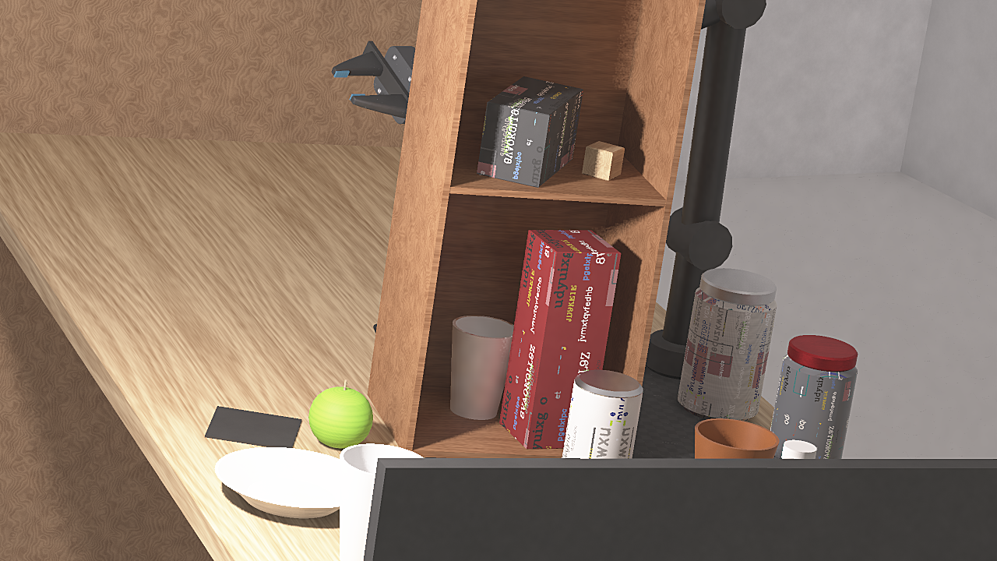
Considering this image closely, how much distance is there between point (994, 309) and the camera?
728.5 centimetres

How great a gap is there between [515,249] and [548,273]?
0.143 meters

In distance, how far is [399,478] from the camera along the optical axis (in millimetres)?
2668

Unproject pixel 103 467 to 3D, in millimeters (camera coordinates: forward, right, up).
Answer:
(4401, -504, -239)

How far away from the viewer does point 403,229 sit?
3399 millimetres

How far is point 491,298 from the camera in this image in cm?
349.9

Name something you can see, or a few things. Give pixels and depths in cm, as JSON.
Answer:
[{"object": "cup", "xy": [479, 365], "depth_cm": 343.2}, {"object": "block", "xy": [603, 160], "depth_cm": 336.1}]

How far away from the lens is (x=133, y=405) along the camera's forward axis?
11.083 feet

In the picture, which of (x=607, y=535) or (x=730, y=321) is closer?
(x=607, y=535)

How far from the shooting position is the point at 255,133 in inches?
169.97

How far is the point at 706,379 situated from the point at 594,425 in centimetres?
32.9

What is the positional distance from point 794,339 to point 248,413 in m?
0.554

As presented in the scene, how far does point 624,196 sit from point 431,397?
329 mm

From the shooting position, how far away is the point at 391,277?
3.432 m

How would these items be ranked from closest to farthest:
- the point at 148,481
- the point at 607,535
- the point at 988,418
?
the point at 607,535 < the point at 148,481 < the point at 988,418

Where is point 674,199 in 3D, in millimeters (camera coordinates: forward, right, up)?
(7734, 396, 181)

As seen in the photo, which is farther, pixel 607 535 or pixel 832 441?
pixel 832 441

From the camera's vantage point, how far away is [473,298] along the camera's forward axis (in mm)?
3494
